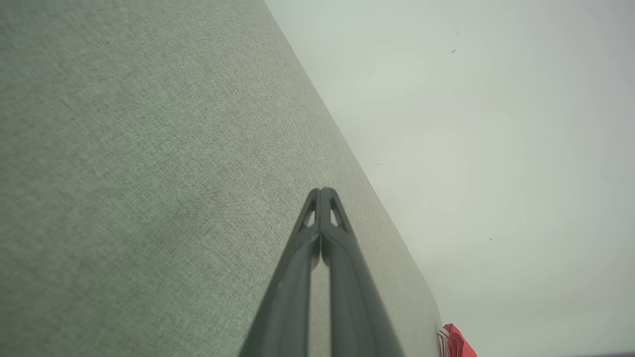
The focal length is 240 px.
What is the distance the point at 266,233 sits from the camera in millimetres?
217

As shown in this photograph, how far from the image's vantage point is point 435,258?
0.75 metres

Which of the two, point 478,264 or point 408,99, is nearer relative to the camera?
point 408,99

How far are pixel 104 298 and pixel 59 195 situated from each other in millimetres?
56

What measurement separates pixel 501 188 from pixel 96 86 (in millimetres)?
776

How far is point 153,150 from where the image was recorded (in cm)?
15.7

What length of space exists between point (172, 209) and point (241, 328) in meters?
0.10

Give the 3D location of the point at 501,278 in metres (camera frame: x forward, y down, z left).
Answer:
(0.726, 0.282, -0.571)

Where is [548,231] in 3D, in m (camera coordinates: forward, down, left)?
(0.627, 0.117, -0.626)

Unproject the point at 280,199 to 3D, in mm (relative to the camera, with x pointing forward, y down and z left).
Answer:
(248, 11, 38)

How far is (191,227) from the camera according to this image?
0.16 meters

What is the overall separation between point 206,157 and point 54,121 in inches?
3.47

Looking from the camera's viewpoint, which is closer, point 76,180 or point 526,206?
point 76,180

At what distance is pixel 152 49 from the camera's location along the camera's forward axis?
0.18 meters

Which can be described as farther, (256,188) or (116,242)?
(256,188)

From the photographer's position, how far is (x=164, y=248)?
5.71 inches

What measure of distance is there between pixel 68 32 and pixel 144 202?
0.377 ft

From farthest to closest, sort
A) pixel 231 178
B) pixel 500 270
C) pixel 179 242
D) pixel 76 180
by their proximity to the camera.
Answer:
1. pixel 500 270
2. pixel 231 178
3. pixel 179 242
4. pixel 76 180

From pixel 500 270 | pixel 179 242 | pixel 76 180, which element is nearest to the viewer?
pixel 76 180

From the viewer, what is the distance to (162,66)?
18.6 cm

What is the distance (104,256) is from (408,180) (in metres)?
0.65

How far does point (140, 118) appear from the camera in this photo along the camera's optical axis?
0.16 meters

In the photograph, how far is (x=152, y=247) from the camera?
14.0 cm
